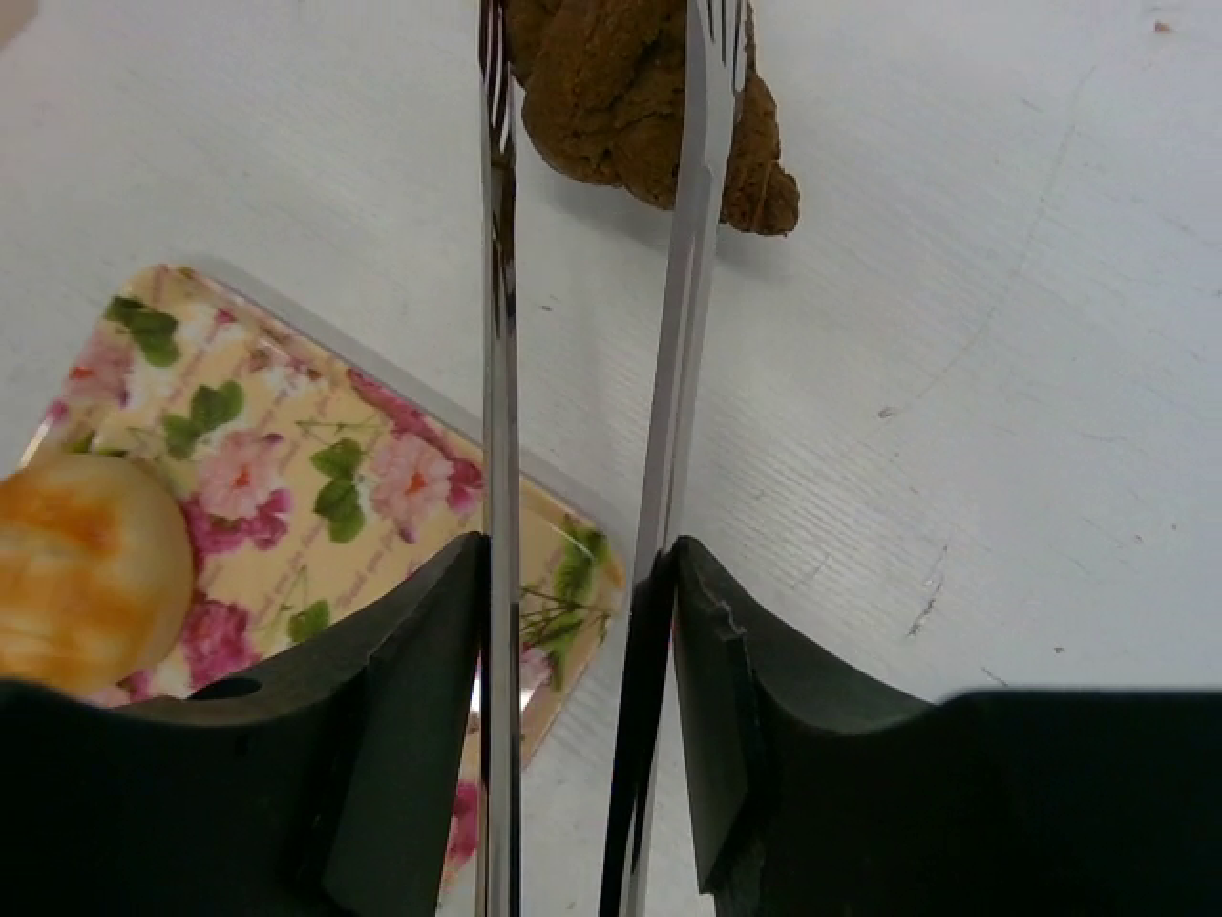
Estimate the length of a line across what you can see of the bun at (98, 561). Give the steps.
Physical size ≈ 8.0 cm
Edges: (98, 453), (98, 692)
Size in the image = 692 − 453 = 239 px
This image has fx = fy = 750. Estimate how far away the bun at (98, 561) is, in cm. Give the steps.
Distance from the camera = focal length × physical size ÷ size in the image = 750 × 8.0 ÷ 239 = 25.1 cm
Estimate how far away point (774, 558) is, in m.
0.26
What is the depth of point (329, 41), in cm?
27.7
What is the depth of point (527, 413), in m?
0.27
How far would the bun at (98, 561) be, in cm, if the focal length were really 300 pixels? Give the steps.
Distance from the camera = focal length × physical size ÷ size in the image = 300 × 8.0 ÷ 239 = 10.0 cm
